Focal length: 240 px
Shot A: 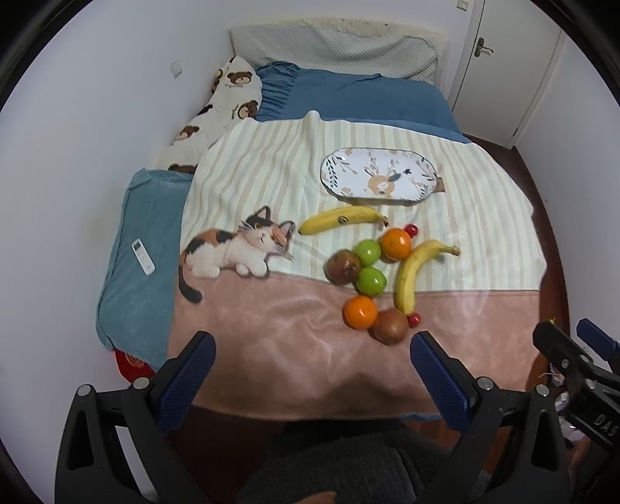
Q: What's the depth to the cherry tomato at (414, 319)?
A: 419 mm.
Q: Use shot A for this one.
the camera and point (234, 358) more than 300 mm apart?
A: Yes.
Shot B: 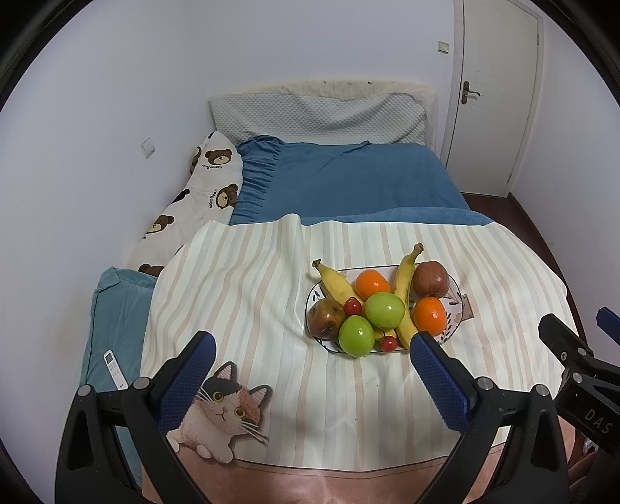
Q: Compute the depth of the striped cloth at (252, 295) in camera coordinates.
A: 409 mm.
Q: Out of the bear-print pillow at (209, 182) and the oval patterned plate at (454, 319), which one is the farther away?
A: The bear-print pillow.
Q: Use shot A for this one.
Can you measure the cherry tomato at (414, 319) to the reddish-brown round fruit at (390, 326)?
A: 56 mm.
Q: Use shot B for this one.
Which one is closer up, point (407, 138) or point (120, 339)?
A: Point (120, 339).
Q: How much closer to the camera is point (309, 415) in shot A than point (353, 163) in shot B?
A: 879 mm.
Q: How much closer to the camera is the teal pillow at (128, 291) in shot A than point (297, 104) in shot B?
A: 614 mm.
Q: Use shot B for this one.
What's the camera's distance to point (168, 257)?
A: 853 mm.
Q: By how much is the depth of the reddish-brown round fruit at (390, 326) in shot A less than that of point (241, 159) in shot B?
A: 912 mm.
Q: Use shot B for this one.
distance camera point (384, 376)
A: 325 mm.
